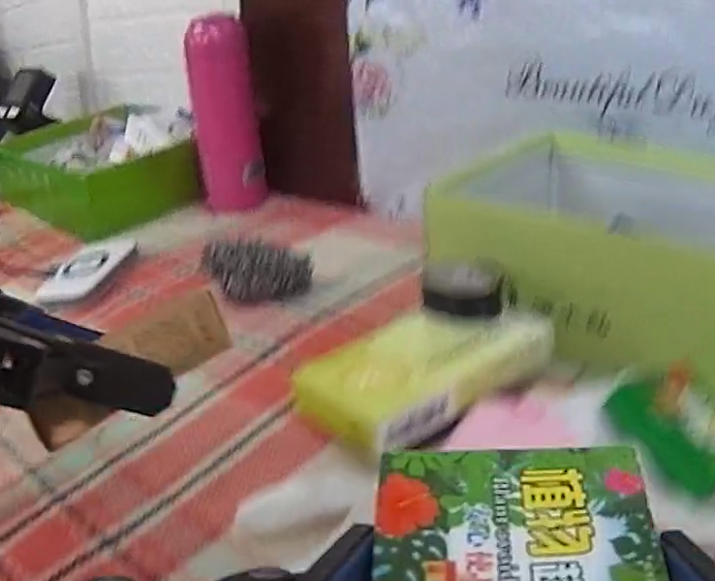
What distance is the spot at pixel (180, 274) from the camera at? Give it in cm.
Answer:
Estimated at 57.3 centimeters.
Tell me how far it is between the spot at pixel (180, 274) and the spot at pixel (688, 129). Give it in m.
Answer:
approx 0.398 meters
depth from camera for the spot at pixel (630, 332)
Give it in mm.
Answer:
Roughly 359 millimeters.
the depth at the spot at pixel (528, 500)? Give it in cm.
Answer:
Looks like 12.8 centimeters.
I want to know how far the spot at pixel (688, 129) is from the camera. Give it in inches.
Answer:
17.6 inches from the camera.
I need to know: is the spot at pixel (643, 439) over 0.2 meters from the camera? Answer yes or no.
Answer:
yes
